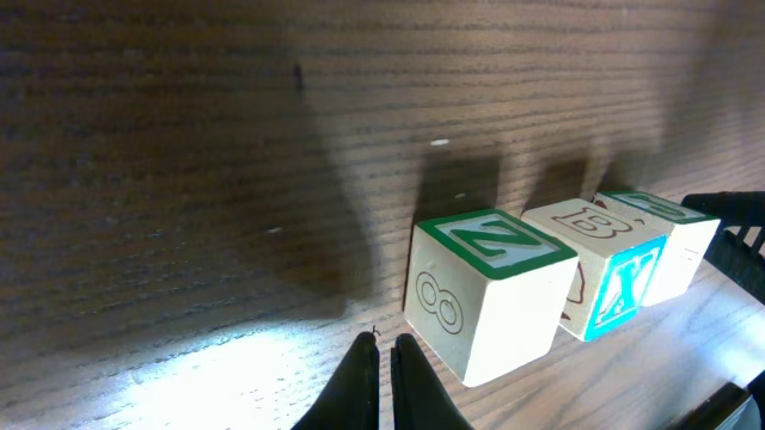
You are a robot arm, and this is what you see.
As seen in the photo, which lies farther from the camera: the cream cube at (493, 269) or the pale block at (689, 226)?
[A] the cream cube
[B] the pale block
[B]
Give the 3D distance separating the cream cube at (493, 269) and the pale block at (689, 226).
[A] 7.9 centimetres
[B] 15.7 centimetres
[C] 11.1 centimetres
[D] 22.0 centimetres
[A]
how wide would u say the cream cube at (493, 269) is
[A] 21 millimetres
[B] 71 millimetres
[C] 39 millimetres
[C]
